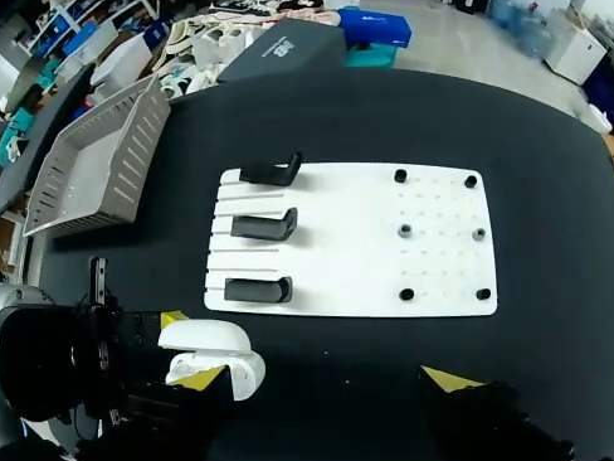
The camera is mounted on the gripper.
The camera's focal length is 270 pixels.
Looking through the camera, the spot at pixel (545, 253) is about 217 mm away.
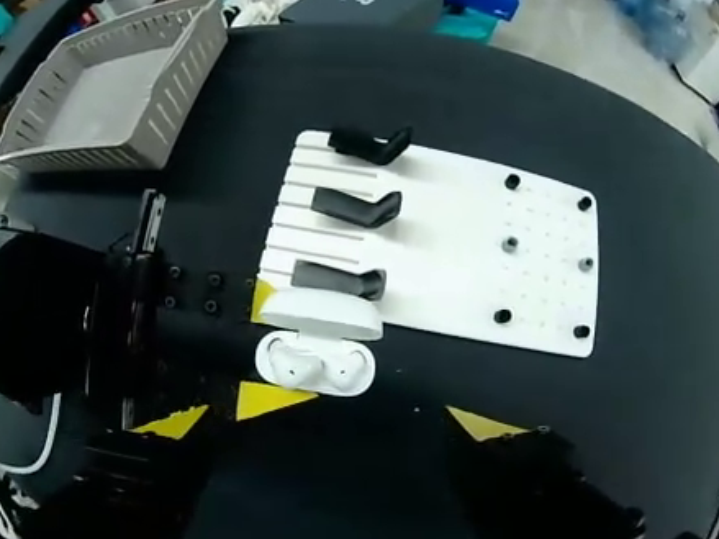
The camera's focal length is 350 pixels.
Looking through the camera, the spot at pixel (308, 213) is about 287 mm away.
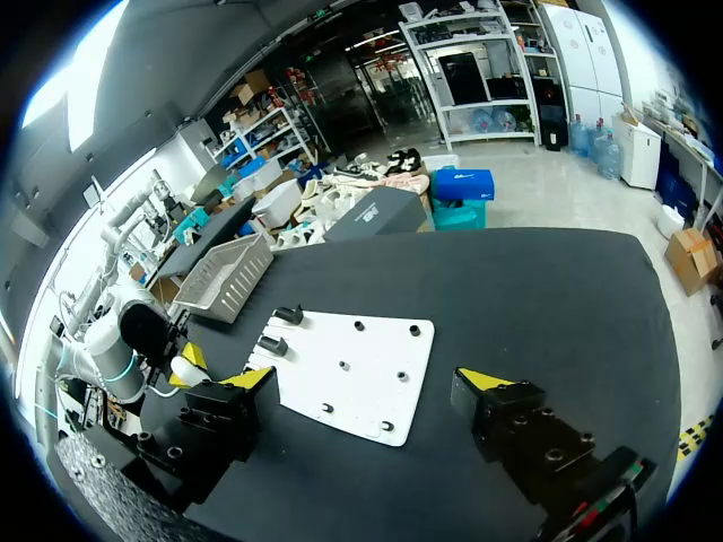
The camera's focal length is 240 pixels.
Looking through the camera, the spot at pixel (259, 303) is about 495 mm away.
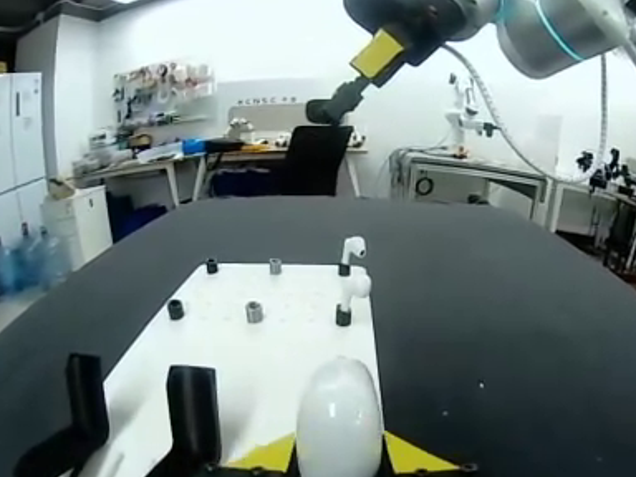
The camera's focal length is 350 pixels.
Looking through the camera, the spot at pixel (250, 10) is about 2707 mm away.
